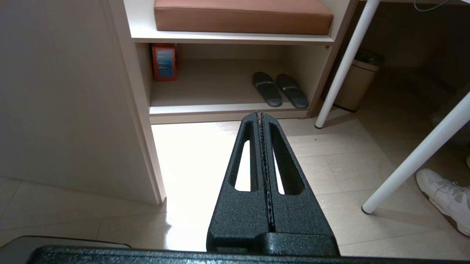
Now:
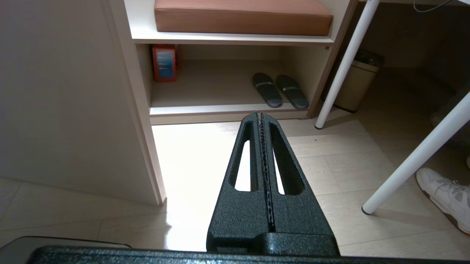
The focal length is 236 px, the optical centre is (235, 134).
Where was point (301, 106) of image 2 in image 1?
[301, 105]
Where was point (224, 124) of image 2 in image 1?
[223, 123]
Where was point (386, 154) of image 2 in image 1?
[386, 154]
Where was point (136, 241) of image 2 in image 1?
[136, 241]
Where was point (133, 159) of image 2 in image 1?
[133, 159]
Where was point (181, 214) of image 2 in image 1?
[181, 214]
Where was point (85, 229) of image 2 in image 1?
[85, 229]
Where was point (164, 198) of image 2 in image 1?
[164, 198]
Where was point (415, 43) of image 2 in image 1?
[415, 42]
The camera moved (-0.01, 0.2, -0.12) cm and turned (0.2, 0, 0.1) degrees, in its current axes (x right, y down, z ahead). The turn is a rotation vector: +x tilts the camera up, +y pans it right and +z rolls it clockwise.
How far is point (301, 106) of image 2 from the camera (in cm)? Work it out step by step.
Match in image 1: (301, 105)
Lens distortion: small
Without the rotation = (301, 105) rotated by (-0.2, 0, -0.1) degrees = (301, 106)
Disparity in x = 301 - 301 = 0 px, too small to triangulate
Estimated depth ≈ 122.6 cm
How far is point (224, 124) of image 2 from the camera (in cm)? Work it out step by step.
Match in image 1: (223, 123)
Lens distortion: small
Without the rotation = (223, 123) rotated by (-0.2, 0, -0.1) degrees = (223, 124)
Disparity in x = 223 - 224 = -1 px, too small to triangulate
Estimated depth ≈ 119.9 cm
